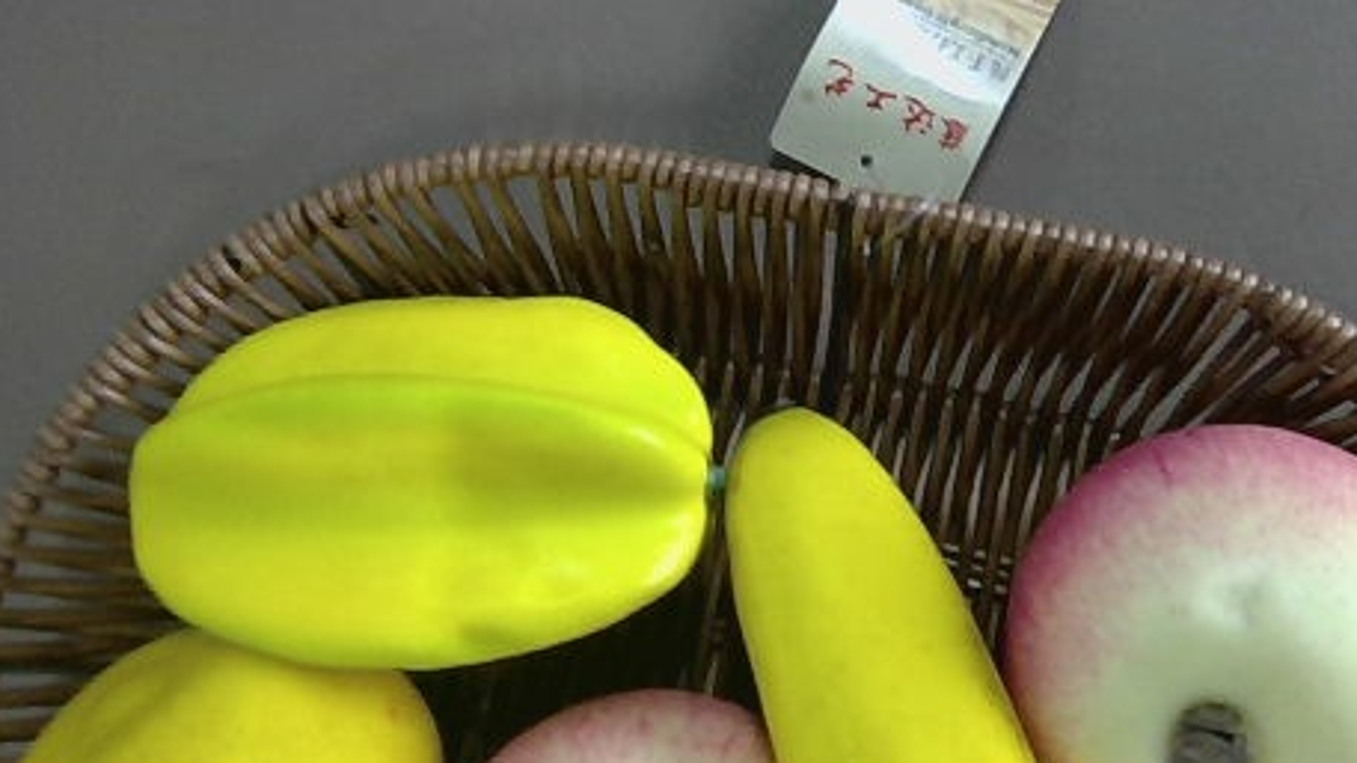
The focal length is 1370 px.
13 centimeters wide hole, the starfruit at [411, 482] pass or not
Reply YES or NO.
YES
